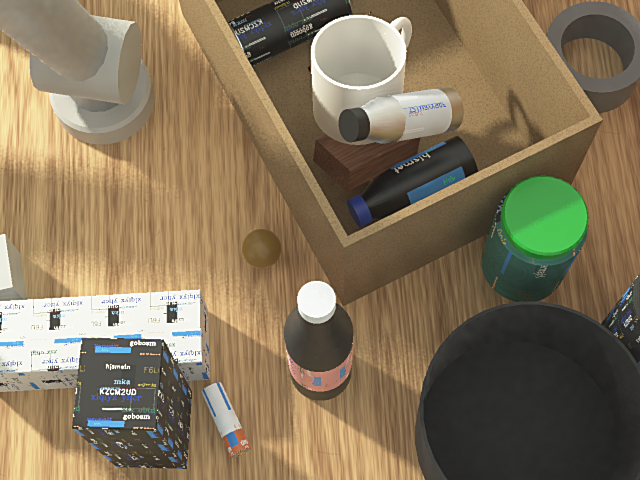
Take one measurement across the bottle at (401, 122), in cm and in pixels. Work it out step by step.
Real size ≈ 4.2 cm
Edge pixels: (397, 94), (404, 139)
Apparent size = √((404 - 397)² + (139 - 94)²) = 46 px
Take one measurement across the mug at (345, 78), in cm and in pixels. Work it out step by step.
Real size ≈ 8.5 cm
Edge pixels: (312, 77), (403, 82)
Apparent size = √((403 - 312)² + (82 - 77)²) = 91 px
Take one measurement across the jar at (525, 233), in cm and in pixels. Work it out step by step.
Real size ≈ 8.0 cm
Edge pixels: (494, 218), (574, 259)
Apparent size = √((574 - 494)² + (259 - 218)²) = 90 px
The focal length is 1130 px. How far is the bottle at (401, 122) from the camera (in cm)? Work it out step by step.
Distance from the camera = focal length · real size / apparent size = 1130 · 4.2 / 46 = 103.2 cm
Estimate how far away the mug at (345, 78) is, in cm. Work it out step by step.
Distance from the camera = focal length · real size / apparent size = 1130 · 8.5 / 91 = 105.5 cm
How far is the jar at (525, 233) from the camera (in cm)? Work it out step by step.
Distance from the camera = focal length · real size / apparent size = 1130 · 8.0 / 90 = 100.4 cm
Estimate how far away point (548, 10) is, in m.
1.234
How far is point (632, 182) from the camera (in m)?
1.161
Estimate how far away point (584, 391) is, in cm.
108.1
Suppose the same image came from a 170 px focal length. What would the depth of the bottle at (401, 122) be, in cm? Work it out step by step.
Distance from the camera = focal length · real size / apparent size = 170 · 4.2 / 46 = 15.5 cm
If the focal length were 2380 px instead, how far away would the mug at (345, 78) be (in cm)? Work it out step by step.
Distance from the camera = focal length · real size / apparent size = 2380 · 8.5 / 91 = 222.3 cm
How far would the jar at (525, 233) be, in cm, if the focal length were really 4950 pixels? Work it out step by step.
Distance from the camera = focal length · real size / apparent size = 4950 · 8.0 / 90 = 440.0 cm
